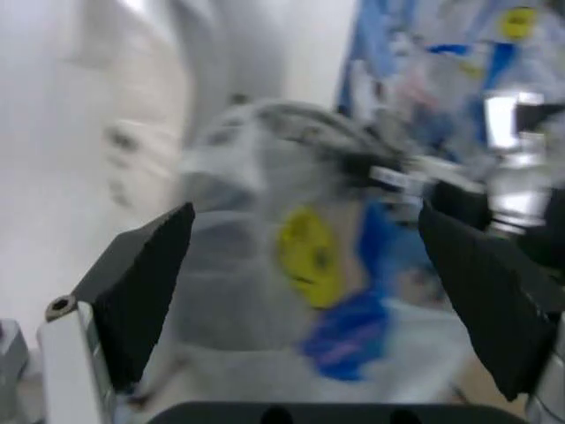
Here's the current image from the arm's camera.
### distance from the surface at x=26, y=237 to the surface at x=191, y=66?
Approx. 25.4 centimetres.

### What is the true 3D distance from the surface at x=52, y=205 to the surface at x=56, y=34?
Approx. 15.4 centimetres.

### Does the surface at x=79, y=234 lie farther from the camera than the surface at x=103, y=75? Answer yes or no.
Yes.

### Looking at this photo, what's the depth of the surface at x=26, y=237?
Approx. 34.5 centimetres.

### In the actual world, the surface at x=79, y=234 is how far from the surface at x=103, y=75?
Approx. 17.2 centimetres.

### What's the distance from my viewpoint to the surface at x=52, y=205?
Approx. 34.9 centimetres.

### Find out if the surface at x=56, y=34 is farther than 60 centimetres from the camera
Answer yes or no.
No.

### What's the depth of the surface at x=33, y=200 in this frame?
Approx. 33.3 centimetres.

